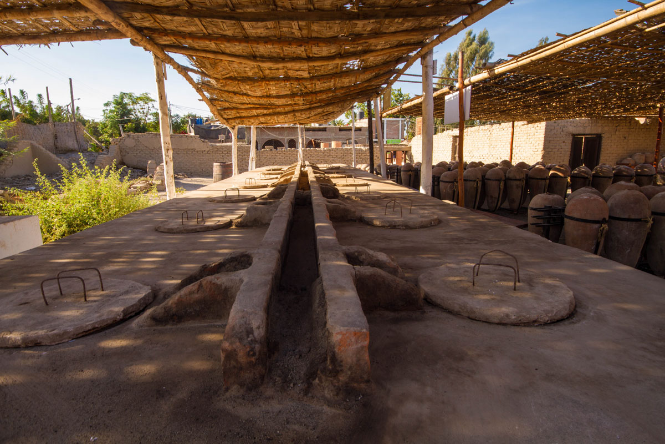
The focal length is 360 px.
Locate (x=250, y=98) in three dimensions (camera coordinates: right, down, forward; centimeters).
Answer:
(-197, -297, 870)

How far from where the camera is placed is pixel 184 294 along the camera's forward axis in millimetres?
2006

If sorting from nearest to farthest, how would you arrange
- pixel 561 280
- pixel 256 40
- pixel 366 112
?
pixel 561 280 < pixel 256 40 < pixel 366 112

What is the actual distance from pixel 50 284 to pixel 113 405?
4.97 feet

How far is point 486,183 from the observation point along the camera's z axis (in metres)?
9.24

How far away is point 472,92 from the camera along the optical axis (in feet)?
34.2

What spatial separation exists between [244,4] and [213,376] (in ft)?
14.2

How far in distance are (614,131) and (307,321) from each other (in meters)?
18.9

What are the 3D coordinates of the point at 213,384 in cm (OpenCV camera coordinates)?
(-51, 69, 154)

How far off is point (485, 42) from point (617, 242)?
1679 inches

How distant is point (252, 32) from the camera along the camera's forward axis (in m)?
5.05

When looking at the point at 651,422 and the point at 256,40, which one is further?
the point at 256,40

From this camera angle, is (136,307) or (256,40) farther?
(256,40)

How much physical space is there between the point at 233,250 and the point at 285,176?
604 centimetres

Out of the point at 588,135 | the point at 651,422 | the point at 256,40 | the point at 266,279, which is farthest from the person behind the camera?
the point at 588,135

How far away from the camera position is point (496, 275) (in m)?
2.47

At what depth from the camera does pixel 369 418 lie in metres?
1.35

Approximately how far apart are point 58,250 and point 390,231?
3.35m

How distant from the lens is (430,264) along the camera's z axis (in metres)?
2.95

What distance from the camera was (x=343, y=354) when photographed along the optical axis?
146 centimetres

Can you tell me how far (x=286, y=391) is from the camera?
1502 mm

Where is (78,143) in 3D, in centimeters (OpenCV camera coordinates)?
(-1716, -529, 2439)

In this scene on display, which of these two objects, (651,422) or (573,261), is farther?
(573,261)
